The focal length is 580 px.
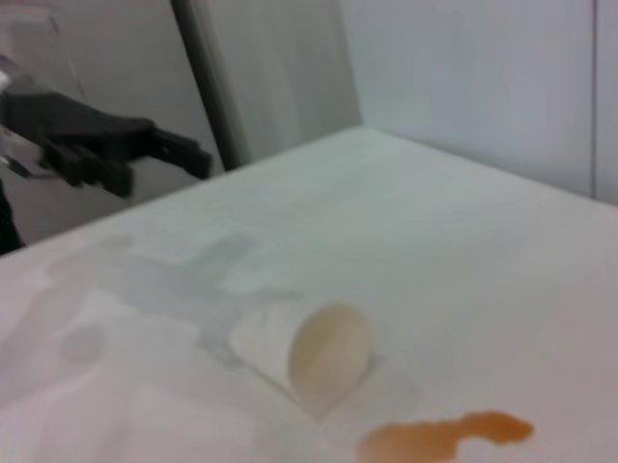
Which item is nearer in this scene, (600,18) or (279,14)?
(600,18)

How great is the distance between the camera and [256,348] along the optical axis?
1.554 ft

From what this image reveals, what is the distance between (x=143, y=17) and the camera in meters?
2.04

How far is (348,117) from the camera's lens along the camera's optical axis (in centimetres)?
140.6

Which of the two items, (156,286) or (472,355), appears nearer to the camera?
(472,355)

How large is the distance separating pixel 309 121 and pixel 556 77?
1077 mm

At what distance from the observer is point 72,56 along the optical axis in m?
1.96

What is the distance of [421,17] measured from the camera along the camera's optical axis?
68.7 cm

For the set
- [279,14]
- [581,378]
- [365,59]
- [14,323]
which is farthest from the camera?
[279,14]

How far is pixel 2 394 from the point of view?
0.48m

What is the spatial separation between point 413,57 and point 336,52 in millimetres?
644

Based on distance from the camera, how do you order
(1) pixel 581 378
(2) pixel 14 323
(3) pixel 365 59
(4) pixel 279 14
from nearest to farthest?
(1) pixel 581 378
(2) pixel 14 323
(3) pixel 365 59
(4) pixel 279 14

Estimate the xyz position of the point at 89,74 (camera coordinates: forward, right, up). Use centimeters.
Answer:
(199.7, -76.5, 53.7)

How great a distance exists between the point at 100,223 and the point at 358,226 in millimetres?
362

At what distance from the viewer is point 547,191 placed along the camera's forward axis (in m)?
0.61

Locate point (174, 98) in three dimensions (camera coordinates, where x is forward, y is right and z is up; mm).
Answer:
(2178, -523, 499)

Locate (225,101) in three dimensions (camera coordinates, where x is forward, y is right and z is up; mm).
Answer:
(2122, -326, 477)

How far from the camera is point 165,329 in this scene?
1.719ft

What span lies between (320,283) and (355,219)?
126 mm

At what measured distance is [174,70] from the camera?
2155 mm

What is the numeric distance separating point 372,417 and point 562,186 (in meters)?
0.36

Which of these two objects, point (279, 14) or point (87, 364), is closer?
point (87, 364)

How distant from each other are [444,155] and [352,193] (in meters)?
0.14
